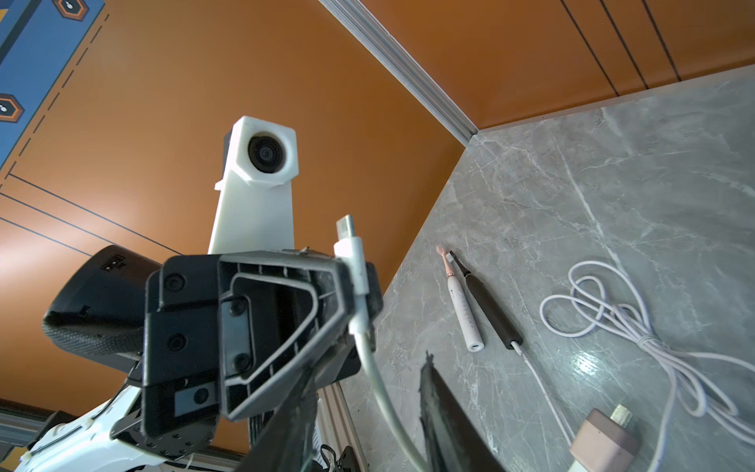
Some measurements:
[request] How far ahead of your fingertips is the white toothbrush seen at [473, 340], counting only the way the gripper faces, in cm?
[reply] 22.8 cm
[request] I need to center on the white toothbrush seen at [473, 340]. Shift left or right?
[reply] right
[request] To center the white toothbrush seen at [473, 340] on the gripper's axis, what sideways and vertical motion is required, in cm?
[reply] 15.5 cm to the right, then 22.9 cm down
